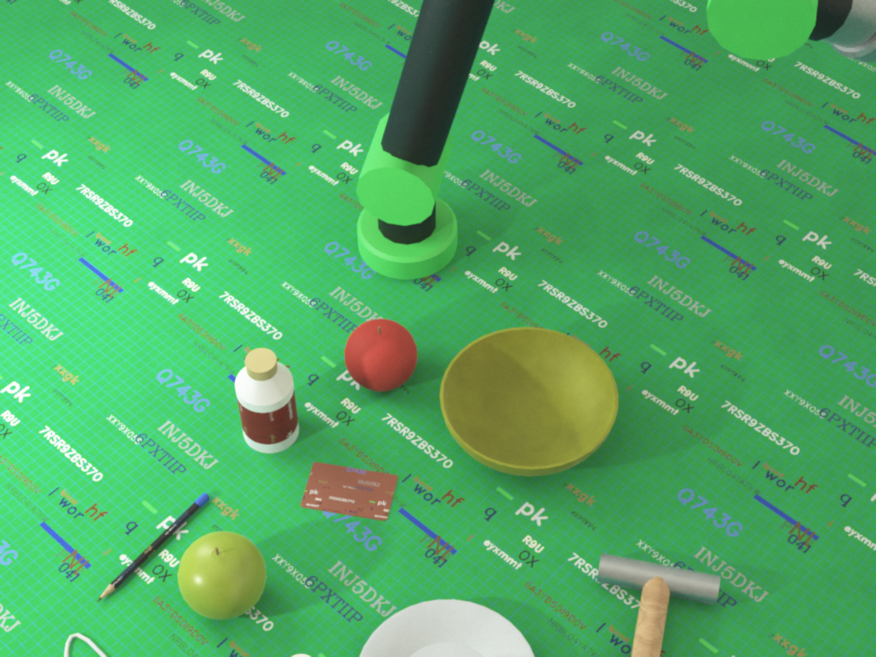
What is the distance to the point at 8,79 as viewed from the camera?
1902mm

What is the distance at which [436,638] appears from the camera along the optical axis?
140.1 centimetres

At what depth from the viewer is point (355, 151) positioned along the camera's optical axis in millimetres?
1816

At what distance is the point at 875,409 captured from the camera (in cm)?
157.0

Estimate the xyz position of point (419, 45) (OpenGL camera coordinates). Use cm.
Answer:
(-1.8, 26.8, -146.8)

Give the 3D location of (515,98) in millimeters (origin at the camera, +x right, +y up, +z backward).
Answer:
(93, 278, -1874)

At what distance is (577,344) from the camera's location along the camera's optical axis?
1.563 meters

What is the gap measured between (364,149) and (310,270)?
0.198 metres

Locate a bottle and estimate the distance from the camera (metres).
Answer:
(266, 402), 1.480 metres

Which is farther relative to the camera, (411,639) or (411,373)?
(411,373)

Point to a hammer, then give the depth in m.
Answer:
(655, 594), 1.406 m

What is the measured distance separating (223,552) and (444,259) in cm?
45.3

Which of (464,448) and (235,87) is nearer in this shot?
(464,448)

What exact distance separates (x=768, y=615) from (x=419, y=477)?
1.168 feet

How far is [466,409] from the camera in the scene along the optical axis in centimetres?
155.7

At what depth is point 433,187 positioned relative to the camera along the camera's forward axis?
1590mm

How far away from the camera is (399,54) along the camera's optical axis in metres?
1.927

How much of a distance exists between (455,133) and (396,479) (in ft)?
1.630

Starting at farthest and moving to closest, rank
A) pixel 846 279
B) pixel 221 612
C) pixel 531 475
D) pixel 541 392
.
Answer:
pixel 846 279 > pixel 541 392 > pixel 531 475 > pixel 221 612
